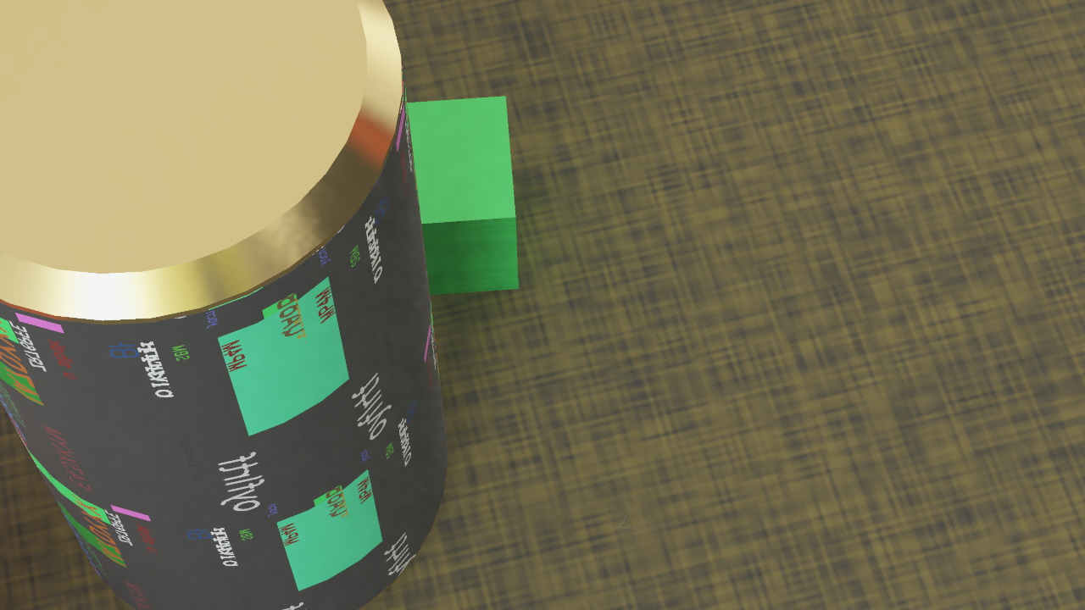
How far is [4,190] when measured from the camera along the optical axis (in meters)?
0.24

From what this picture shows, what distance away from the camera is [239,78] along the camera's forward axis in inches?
9.81

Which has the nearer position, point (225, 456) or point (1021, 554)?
point (225, 456)

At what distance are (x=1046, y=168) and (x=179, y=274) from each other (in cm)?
20.5

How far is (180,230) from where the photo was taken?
23.9 cm

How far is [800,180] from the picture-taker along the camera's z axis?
385 mm

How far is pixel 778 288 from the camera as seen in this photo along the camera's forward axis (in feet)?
1.23

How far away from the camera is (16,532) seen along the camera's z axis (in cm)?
35.2

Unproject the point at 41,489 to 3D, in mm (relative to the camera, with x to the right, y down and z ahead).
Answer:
(-88, 32, 356)

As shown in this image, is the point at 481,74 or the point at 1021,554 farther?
the point at 481,74

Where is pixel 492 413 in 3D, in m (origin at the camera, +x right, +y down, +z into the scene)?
(-0.009, 0.019, 0.362)

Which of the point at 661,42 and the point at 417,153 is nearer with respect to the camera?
the point at 417,153

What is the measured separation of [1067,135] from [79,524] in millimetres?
200

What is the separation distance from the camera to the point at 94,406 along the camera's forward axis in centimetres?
25.9

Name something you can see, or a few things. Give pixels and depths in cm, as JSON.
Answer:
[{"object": "block", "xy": [465, 194], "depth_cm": 35.4}]

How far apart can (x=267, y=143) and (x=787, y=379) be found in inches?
5.78

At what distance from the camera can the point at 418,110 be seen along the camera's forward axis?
363 mm

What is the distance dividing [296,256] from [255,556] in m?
0.08
